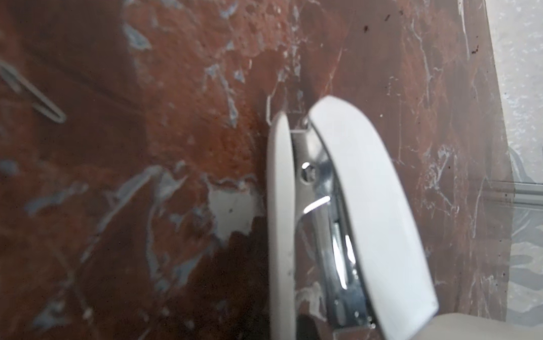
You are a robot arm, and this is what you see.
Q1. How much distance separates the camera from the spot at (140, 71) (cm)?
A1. 7.1

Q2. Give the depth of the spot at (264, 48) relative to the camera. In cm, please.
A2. 9.9

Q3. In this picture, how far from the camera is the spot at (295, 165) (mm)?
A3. 91

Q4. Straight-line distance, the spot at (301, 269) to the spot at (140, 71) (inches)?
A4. 3.1

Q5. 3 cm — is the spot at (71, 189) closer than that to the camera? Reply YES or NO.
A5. NO

